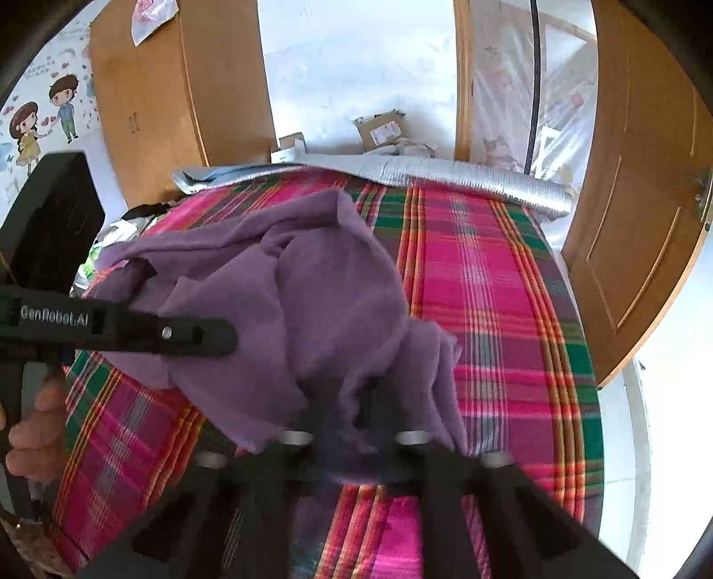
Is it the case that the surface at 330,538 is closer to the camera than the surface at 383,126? yes
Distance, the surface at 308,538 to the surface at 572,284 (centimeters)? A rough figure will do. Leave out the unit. 171
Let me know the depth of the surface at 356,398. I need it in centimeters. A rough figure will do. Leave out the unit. 11
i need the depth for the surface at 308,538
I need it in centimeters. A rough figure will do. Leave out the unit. 12
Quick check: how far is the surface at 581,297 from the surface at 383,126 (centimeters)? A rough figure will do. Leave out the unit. 130
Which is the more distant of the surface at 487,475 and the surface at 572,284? surface at 572,284
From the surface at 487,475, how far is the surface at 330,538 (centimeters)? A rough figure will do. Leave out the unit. 12
